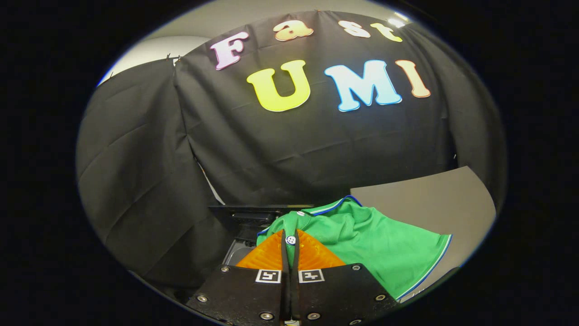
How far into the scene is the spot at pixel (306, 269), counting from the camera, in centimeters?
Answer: About 7.2 cm.
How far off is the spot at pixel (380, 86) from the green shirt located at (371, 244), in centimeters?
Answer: That's roughly 77.7 cm.
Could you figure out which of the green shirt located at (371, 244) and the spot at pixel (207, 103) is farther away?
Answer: The spot at pixel (207, 103), it's more distant.
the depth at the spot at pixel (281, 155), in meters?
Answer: Looks like 0.784 m.
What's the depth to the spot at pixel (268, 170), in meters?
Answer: I'd estimate 0.820 m.
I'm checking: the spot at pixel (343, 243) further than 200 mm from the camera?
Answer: no
